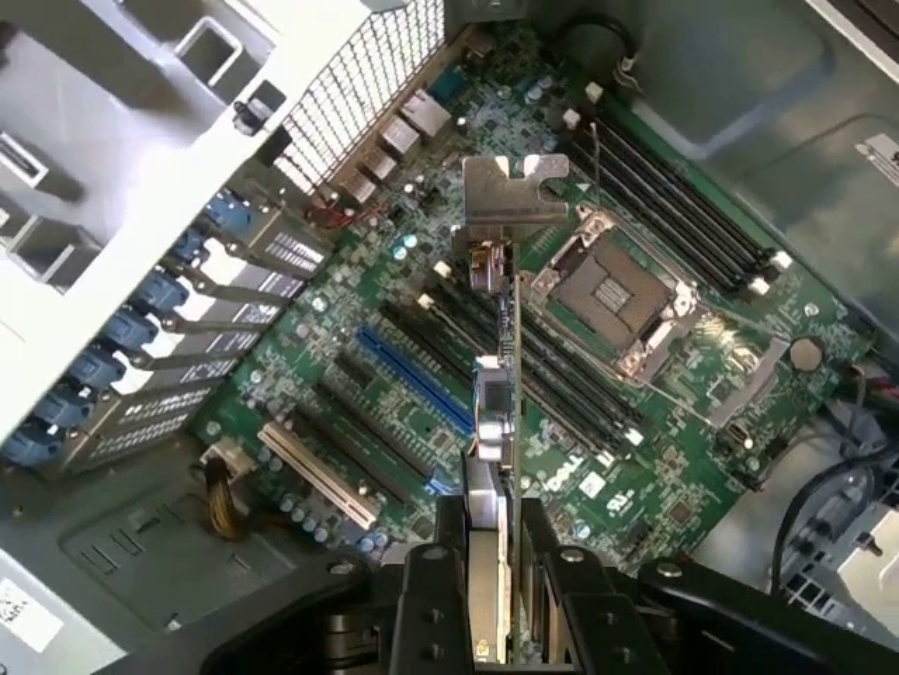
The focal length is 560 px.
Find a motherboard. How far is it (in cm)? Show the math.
Position in the image: (684, 348)
Endpoints: (347, 226), (717, 519)
Span in the image = sqrt((717 - 347)^2 + (519 - 226)^2) = 472 px
Actual span: about 28.7 cm
Distance from the camera = focal length * actual span / span in the image = 560 * 28.7 / 472 = 34.1 cm
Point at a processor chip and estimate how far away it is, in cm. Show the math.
Position in the image: (613, 294)
Endpoints: (579, 265), (649, 325)
Span in the image = sqrt((649 - 579)^2 + (325 - 265)^2) = 92 px
Actual span: about 5.5 cm
Distance from the camera = focal length * actual span / span in the image = 560 * 5.5 / 92 = 33.5 cm
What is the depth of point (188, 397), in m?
0.30
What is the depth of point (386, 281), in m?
0.33
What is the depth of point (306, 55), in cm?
18.2
